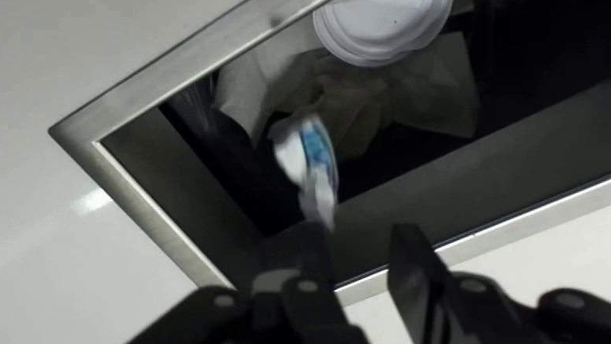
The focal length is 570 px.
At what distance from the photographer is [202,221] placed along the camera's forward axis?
0.340 metres

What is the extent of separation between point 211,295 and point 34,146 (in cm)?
20.8

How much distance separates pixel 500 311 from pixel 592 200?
21.3 cm

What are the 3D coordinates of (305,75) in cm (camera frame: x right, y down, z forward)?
(-0.1, -8.1, 48.9)

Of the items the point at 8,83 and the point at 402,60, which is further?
the point at 402,60

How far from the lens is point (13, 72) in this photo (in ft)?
0.851

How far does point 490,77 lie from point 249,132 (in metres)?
0.192

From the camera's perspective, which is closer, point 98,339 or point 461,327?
point 461,327

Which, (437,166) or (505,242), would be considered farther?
(437,166)

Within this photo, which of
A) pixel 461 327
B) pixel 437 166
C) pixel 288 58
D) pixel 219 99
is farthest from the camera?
pixel 288 58

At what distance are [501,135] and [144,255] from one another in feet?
0.748

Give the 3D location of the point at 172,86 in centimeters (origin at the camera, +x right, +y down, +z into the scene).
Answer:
(-6.1, -3.9, 26.3)

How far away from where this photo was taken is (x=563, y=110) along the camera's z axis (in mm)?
351

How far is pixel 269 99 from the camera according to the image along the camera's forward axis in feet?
1.553

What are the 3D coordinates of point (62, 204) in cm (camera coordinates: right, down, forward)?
(-13.5, 1.8, 30.7)

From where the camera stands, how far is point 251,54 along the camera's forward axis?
0.438 m

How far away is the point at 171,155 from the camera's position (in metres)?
0.338

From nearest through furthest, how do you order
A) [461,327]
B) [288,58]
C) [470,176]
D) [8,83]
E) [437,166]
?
[461,327], [8,83], [470,176], [437,166], [288,58]

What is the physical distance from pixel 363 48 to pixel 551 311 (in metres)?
0.336

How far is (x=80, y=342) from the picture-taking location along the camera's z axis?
1.262 ft

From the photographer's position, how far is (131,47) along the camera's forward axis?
0.834 feet

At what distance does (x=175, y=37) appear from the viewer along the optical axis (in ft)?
0.827

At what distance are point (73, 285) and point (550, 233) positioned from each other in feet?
0.935
